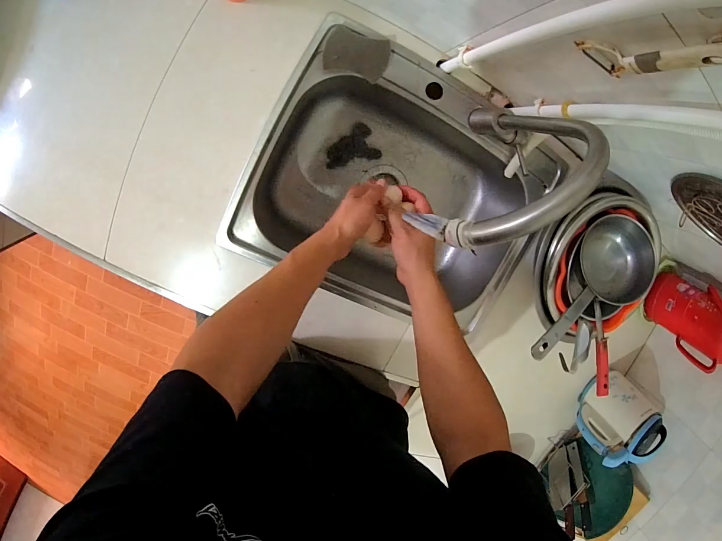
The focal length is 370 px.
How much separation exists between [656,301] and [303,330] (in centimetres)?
92.1

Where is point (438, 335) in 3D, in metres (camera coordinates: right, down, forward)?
(0.097, 0.082, 0.449)

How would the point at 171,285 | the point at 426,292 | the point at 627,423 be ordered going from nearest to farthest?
the point at 426,292
the point at 171,285
the point at 627,423

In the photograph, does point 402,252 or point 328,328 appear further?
point 328,328

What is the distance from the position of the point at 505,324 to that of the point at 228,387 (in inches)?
23.97

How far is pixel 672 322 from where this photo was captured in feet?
2.27

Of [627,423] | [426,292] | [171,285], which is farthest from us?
[627,423]

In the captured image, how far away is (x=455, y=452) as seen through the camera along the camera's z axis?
1.219 ft

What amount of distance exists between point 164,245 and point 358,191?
357mm

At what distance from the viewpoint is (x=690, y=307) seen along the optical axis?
634 millimetres

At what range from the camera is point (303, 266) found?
425 millimetres

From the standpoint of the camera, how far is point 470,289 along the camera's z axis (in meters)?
0.74

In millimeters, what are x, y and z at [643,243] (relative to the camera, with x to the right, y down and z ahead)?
(567, -58, 571)

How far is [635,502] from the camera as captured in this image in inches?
25.22

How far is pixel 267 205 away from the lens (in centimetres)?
74.6

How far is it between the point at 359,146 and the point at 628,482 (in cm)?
114.4

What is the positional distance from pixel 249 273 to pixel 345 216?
0.23 metres

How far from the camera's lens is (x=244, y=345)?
0.34 meters

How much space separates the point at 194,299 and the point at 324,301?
0.889ft

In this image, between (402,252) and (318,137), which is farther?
(318,137)

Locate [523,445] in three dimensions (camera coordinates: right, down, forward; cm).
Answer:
(47.9, 52.3, 91.9)

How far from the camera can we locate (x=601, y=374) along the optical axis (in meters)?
0.56
